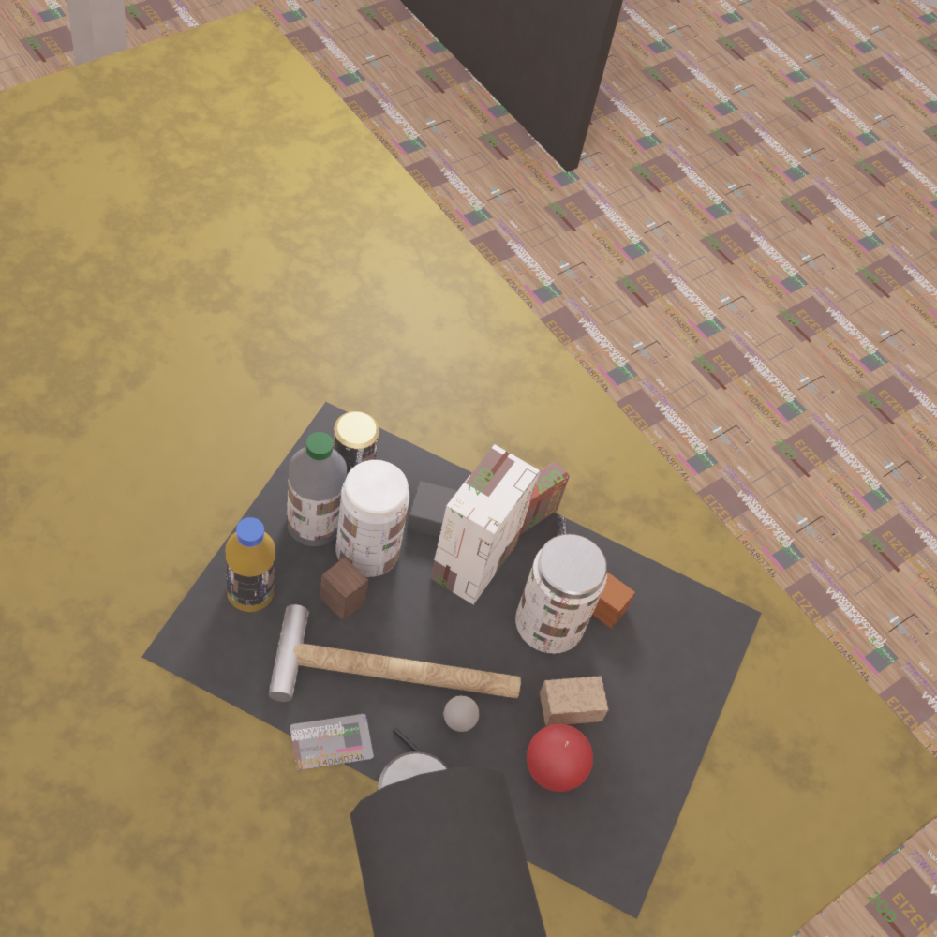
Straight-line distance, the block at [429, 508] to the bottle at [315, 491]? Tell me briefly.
Straight line: 0.6 feet.
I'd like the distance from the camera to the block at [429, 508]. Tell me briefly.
Around 5.4 feet.
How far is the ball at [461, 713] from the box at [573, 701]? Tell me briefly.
Roughly 0.4 feet.
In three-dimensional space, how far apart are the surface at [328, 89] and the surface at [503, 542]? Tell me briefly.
~2.9 feet
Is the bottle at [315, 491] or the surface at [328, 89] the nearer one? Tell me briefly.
The bottle at [315, 491] is closer.
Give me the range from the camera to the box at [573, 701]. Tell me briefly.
Close to 5.0 feet.
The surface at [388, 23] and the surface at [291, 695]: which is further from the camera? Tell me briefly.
It's the surface at [388, 23].
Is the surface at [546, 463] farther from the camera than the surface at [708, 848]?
yes
